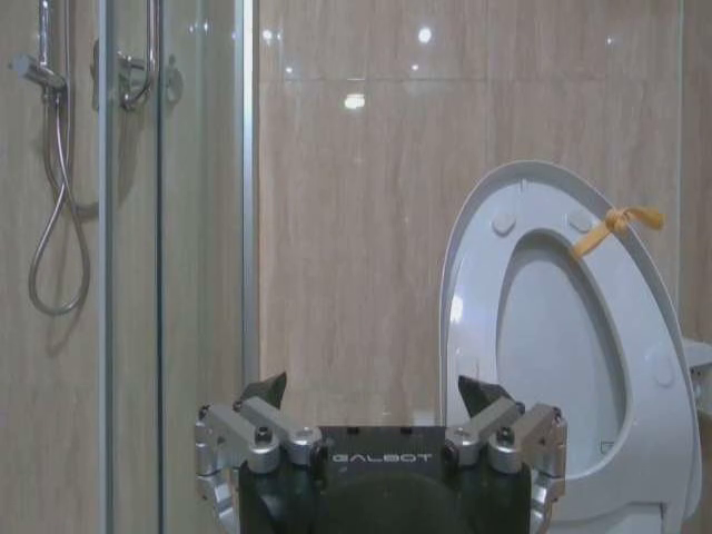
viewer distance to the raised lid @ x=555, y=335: 25 inches
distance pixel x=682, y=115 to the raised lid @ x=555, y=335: 25 inches
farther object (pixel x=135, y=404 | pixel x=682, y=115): pixel x=682, y=115
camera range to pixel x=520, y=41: 36 inches
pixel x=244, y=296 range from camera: 34 inches
